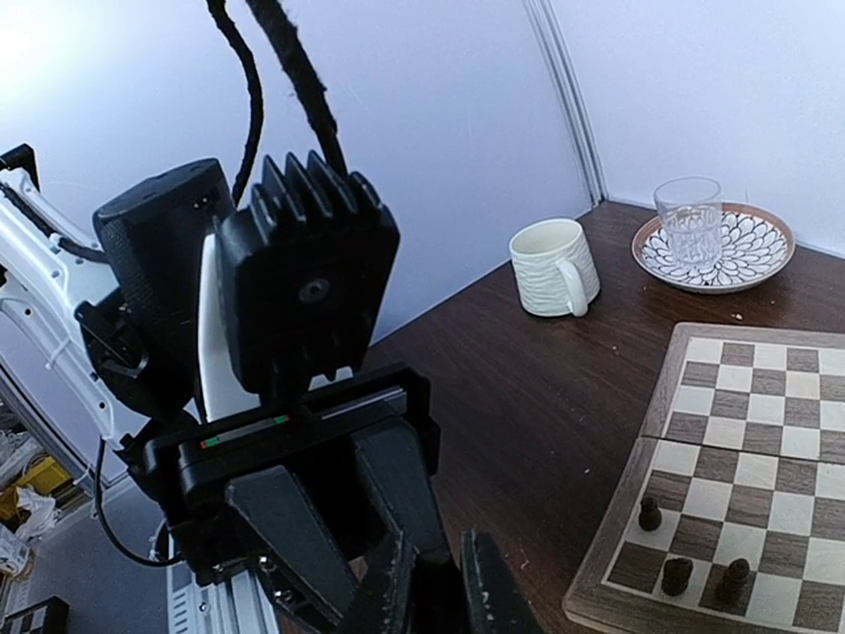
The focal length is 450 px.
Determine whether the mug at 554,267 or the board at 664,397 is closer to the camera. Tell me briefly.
That would be the board.
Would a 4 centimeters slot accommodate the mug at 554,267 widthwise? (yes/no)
No
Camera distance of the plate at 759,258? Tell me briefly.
Roughly 42.9 centimeters from the viewpoint.
